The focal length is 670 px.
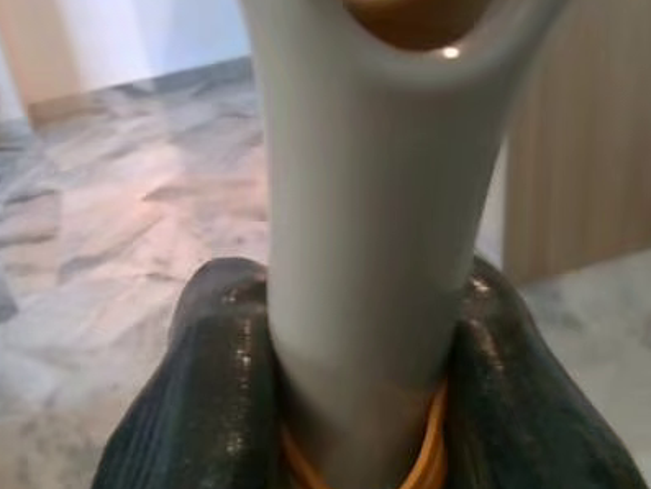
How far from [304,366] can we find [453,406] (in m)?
0.016

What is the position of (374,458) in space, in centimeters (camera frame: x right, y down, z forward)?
(0.5, 2.3, 7.3)

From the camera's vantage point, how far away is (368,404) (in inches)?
2.74

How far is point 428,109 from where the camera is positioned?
7.3 cm

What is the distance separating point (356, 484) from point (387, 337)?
0.068 feet

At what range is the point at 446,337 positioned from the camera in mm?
70

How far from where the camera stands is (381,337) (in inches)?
2.52

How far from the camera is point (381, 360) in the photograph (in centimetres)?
6.6

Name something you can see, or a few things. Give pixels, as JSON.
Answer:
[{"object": "broom handle", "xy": [364, 182]}]

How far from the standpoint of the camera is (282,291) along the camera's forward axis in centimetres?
6.6

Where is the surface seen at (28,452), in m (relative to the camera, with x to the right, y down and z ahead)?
(-0.537, 0.376, 1.183)

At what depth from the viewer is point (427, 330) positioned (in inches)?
2.60

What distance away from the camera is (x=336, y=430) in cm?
7.2
